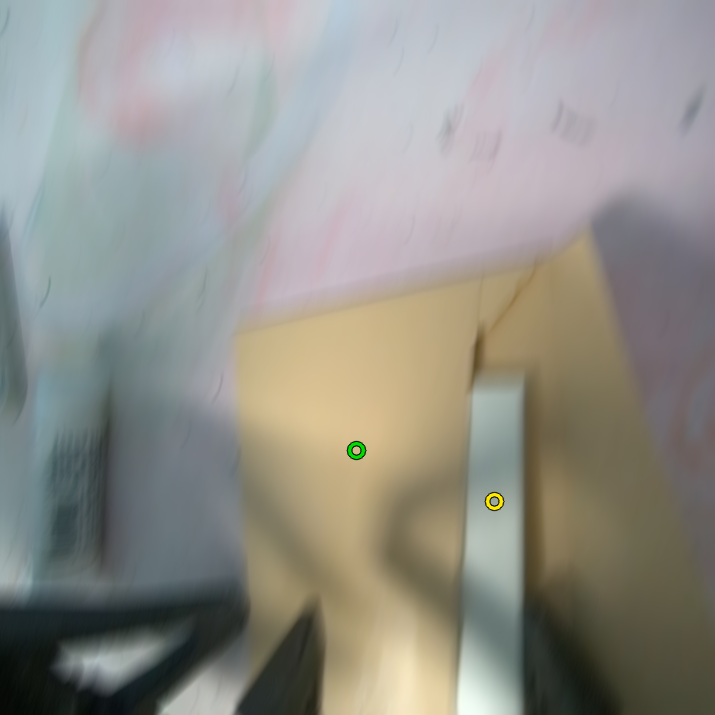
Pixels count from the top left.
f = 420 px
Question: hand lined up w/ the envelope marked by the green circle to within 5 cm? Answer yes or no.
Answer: Yes.

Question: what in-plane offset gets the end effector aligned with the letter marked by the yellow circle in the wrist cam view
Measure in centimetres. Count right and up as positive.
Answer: [1.9, 2.3]

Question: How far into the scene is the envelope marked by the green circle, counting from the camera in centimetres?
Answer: 12.0

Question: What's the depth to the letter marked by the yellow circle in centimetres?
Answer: 9.5

